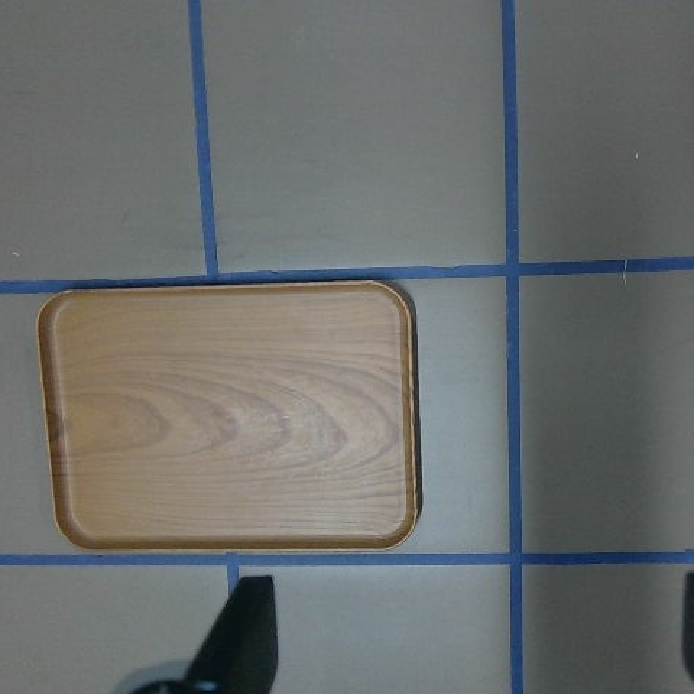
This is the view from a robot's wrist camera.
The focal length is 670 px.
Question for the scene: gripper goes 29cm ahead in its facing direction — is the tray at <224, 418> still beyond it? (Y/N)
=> Y
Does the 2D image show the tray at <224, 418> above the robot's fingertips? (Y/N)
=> Y
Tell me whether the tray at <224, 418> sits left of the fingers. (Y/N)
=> Y
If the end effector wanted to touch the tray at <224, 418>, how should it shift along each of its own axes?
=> left by 17.7cm, then down by 4.2cm, then forward by 39.3cm
